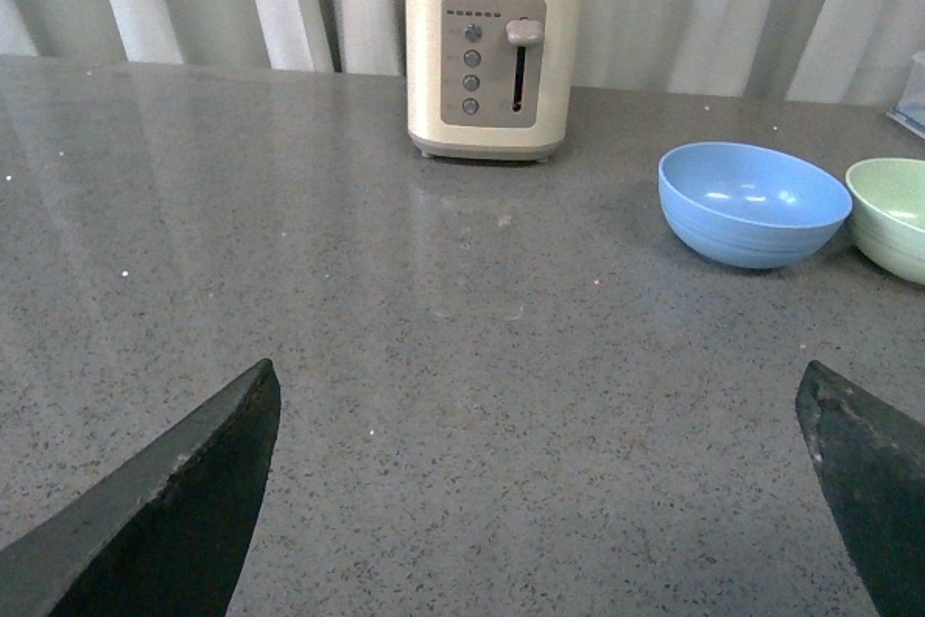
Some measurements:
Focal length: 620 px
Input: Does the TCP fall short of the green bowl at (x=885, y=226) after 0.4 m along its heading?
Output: No
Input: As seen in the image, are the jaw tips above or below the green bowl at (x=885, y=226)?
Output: Below
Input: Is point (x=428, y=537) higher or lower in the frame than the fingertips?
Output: Lower
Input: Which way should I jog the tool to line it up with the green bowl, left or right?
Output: Right
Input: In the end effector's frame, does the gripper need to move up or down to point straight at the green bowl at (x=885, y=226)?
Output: Down
